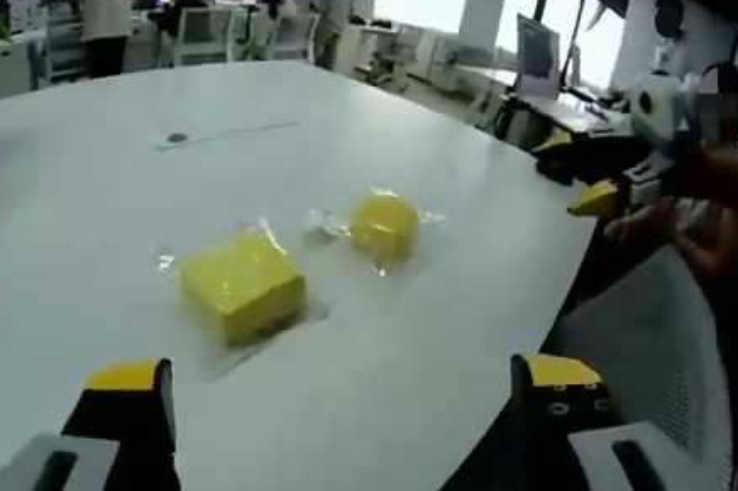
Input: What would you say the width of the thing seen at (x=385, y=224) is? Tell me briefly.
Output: The thing seen at (x=385, y=224): about 7.9 cm.
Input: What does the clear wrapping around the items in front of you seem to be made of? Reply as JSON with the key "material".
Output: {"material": "plastic"}
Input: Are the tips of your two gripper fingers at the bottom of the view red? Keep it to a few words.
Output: No, they're yellow and black.
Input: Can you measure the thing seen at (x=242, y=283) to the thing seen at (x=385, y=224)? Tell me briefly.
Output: 17.0 cm
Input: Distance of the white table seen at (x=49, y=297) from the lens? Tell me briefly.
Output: 24.2 cm or so.
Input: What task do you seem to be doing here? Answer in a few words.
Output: Picking up wrapped items from a table
